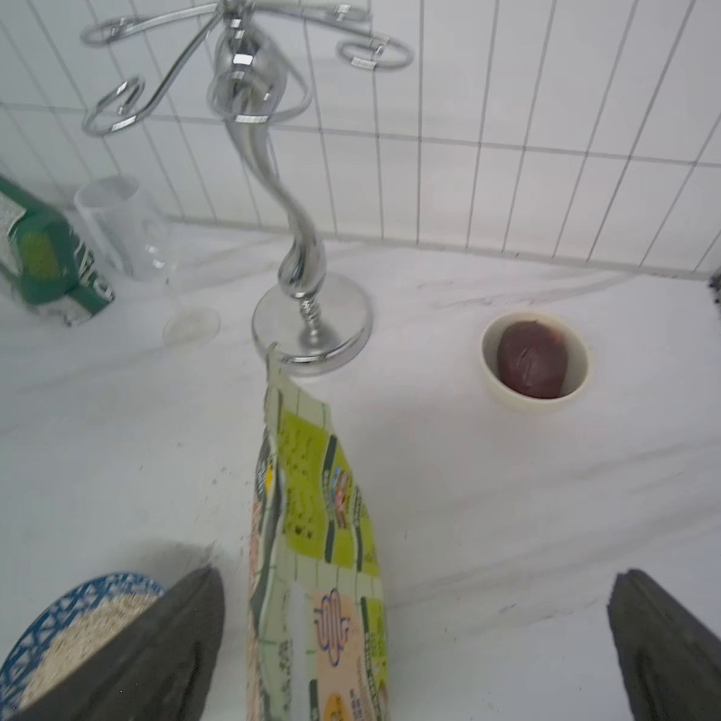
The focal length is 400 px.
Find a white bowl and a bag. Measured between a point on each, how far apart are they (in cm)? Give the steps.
White bowl: at (508, 396), depth: about 39.9 cm
Bag: at (11, 236), depth: about 43.0 cm
Difference across the image: about 54.6 cm
Depth difference = 43.0 - 39.9 = 3.1 cm
Total distance = sqrt(difference across the image^2 + depth difference^2) = sqrt(54.6^2 + 3.1^2) = 54.7 cm
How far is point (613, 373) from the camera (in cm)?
48.1
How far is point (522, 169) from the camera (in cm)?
53.2
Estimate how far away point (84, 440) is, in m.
0.424
